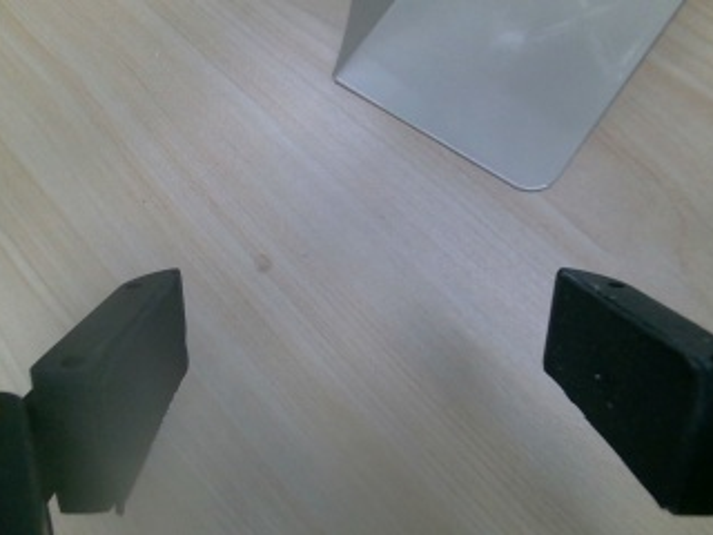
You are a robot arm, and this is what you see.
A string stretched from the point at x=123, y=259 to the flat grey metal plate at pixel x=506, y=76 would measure 6 in.
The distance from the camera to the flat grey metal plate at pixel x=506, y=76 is 7 in.
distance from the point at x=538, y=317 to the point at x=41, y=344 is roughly 7 in
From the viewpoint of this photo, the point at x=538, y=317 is 6 in away.
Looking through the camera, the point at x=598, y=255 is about 6 in away.
